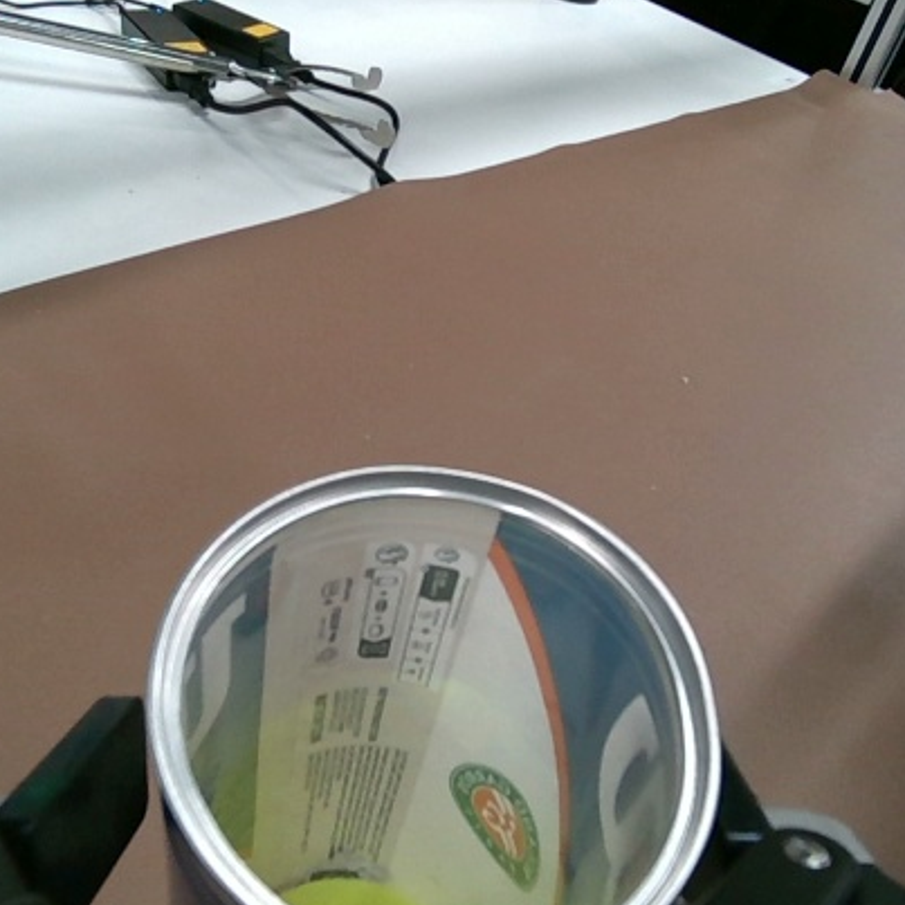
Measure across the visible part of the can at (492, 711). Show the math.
True size ≈ 8.3 cm
Edge pixels: (149, 711), (712, 711)
Apparent size = 712 - 149 = 563 px
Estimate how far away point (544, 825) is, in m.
0.174
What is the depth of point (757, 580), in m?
0.420
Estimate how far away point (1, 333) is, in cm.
44.7
